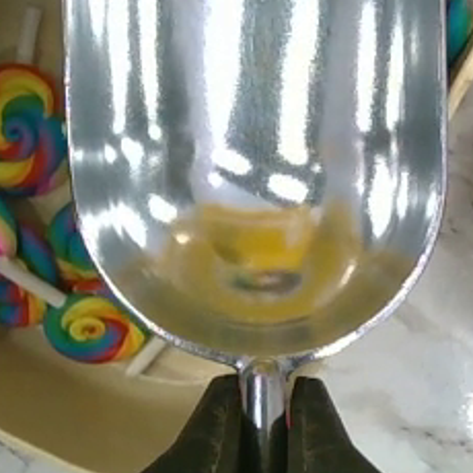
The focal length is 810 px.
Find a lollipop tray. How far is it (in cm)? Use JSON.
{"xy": [103, 422], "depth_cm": 18.8}
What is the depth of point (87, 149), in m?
0.126
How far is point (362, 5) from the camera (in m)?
0.131
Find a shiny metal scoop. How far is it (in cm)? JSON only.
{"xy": [253, 95], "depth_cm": 13.5}
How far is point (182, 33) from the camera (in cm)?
13.3
